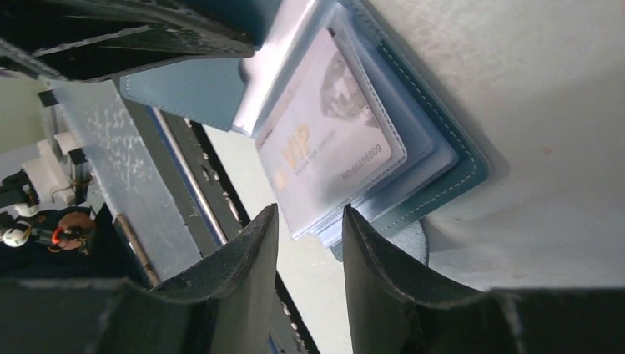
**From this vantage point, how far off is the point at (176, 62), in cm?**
Around 15.1cm.

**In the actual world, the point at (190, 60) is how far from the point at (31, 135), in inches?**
Estimated: 82.6in.

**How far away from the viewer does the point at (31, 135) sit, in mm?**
Around 1769mm.

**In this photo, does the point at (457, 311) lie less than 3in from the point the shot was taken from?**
yes

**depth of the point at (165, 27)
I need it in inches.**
Somewhere near 5.1in.

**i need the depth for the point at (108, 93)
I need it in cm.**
Around 39.5cm.

